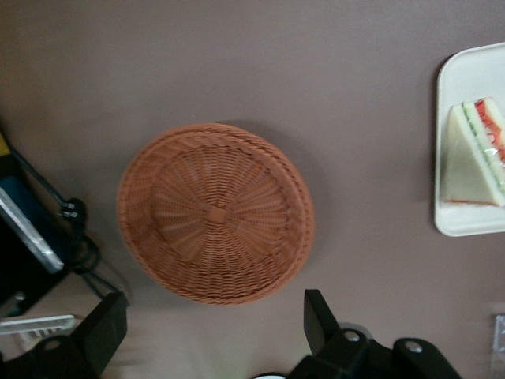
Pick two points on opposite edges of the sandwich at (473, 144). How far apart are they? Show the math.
Actual span ≈ 13.6 cm
Endpoints: (473, 102), (473, 203)
Span in the image = 203 - 102 = 101 px
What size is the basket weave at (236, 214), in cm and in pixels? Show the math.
Actual span ≈ 28.7 cm
Endpoints: (118, 214), (313, 214)
Span in the image = 313 - 118 = 195 px
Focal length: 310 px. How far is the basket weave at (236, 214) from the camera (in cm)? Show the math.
Depth = focal length · actual span / span in the image = 310 · 28.7 / 195 = 45.6 cm
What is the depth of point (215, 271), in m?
0.53
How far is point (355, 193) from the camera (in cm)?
46.9
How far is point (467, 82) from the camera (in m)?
0.40
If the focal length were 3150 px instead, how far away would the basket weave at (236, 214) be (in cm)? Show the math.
Depth = focal length · actual span / span in the image = 3150 · 28.7 / 195 = 463.6 cm
